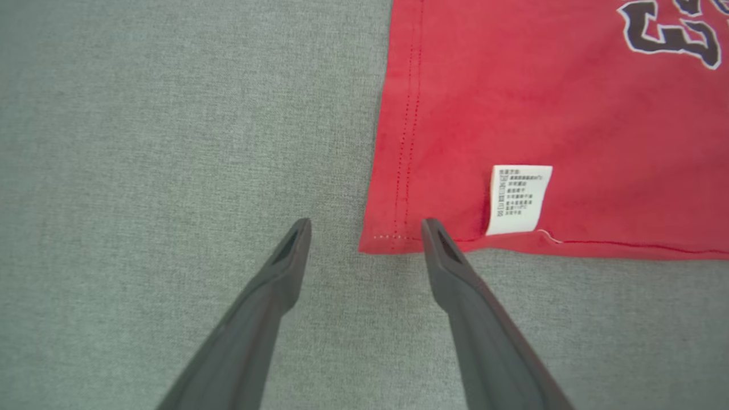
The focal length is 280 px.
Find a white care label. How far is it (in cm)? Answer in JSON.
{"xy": [519, 200], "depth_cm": 11.7}
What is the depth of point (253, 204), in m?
0.135
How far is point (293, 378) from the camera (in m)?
0.128
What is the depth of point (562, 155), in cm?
13.7
